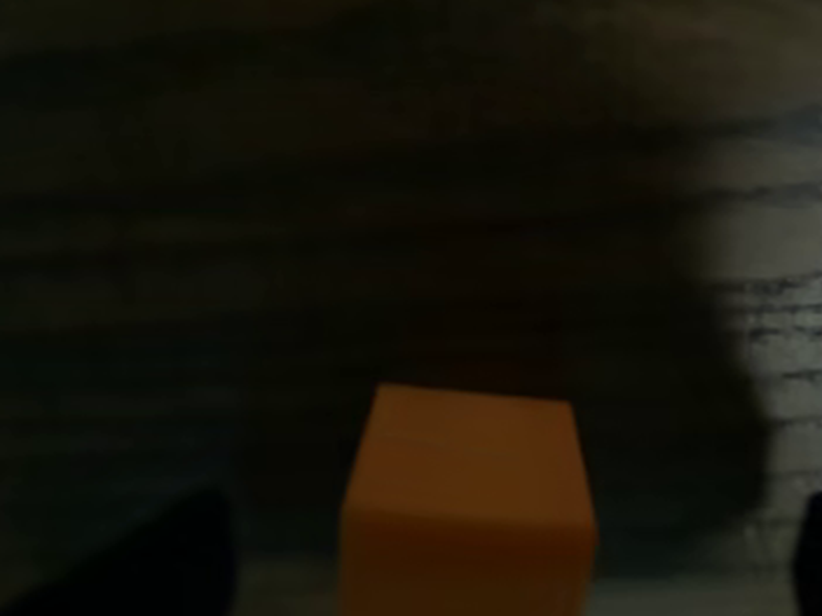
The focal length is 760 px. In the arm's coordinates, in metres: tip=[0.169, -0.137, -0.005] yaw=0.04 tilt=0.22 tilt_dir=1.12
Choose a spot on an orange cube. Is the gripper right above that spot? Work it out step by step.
Orange cube: pixel (469, 535)
Going straight down, the gripper lands at: (505, 538)
Gap right in the image ~ -0.004 m
Gap up in the image ~ 0.014 m
Image right, in the arm's axes = (cos(yaw), sin(yaw)) = (cos(0.04), sin(0.04)) = (0.999, 0.040)
Image up, in the arm's axes = (-sin(yaw), cos(yaw)) = (-0.040, 0.999)
Move = gap right * image right + gap up * image up = -0.004 * (0.999, 0.040) + 0.014 * (-0.040, 0.999) = (-0.005, 0.014) m
Goal = tip + move = (0.169, -0.137) + (-0.005, 0.014) = (0.164, -0.123) m
Distance to move = sqrt((-0.005)**2 + 0.014**2) = 0.015 m
Lined up (within 0.02 m)? 0.015 < 0.02, so yes
